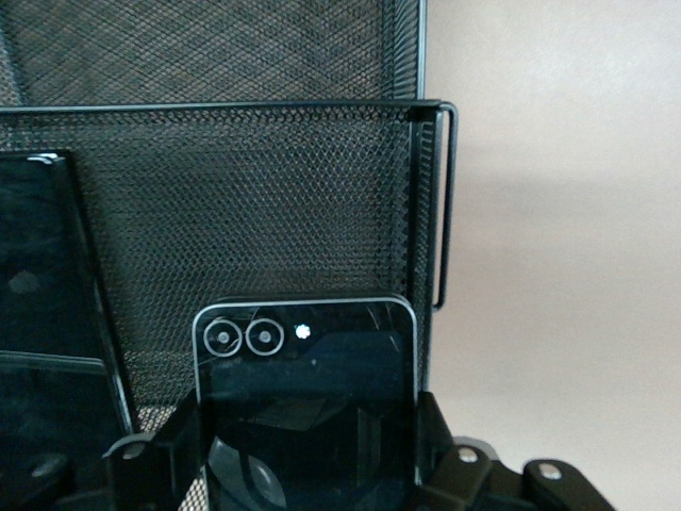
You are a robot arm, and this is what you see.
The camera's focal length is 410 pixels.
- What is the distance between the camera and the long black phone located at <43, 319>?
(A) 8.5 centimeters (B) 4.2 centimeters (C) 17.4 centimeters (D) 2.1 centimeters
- C
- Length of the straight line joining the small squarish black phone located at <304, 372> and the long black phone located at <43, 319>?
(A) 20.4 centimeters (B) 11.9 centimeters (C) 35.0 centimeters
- B
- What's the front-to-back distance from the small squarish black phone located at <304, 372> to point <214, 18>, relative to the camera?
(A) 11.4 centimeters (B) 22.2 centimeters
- A
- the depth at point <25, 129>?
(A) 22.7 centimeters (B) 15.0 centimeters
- B
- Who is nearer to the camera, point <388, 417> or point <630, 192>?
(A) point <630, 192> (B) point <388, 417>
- B
